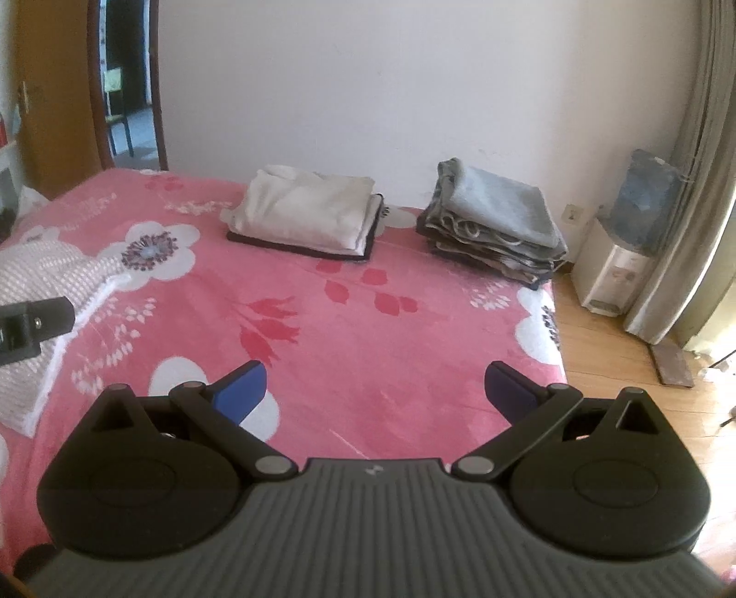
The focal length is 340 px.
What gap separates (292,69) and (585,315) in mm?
1743

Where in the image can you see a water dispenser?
(617, 262)

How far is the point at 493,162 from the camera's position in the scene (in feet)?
4.50

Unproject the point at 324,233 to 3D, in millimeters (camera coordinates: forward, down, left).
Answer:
(602, -89, 87)

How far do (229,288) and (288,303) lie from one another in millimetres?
112

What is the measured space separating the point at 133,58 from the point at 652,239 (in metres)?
3.25

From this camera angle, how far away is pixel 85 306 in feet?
1.45

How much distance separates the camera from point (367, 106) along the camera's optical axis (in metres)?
1.32

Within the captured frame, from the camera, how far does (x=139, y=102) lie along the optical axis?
2.02 metres

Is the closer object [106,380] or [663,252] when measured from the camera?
[106,380]

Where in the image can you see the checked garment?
(41,285)

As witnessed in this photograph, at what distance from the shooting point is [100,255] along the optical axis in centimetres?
56.6

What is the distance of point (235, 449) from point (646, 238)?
1.62 metres

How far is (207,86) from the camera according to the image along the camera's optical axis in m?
1.35

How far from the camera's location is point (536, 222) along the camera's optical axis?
22.36 inches

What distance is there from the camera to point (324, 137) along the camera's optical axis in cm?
144.5

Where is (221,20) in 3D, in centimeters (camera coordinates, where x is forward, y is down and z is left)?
(112.5, -122.7, 71.0)

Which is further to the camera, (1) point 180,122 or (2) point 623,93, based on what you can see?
(1) point 180,122

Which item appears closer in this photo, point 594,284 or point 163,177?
point 163,177
